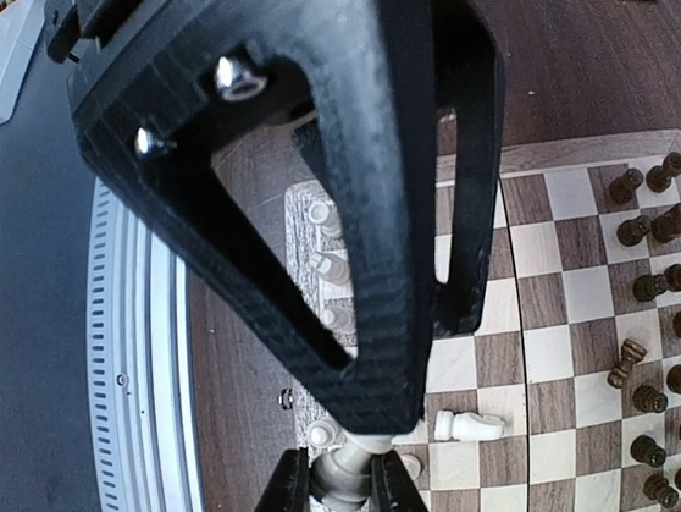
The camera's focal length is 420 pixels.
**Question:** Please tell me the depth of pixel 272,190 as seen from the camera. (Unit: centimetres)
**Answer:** about 31.3cm

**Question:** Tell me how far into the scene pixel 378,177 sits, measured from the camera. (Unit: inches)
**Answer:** about 1.9in

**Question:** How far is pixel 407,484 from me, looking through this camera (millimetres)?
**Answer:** about 76mm

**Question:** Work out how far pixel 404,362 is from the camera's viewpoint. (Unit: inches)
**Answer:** about 2.5in

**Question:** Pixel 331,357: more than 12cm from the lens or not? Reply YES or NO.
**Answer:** NO

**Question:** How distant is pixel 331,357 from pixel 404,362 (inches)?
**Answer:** about 0.6in

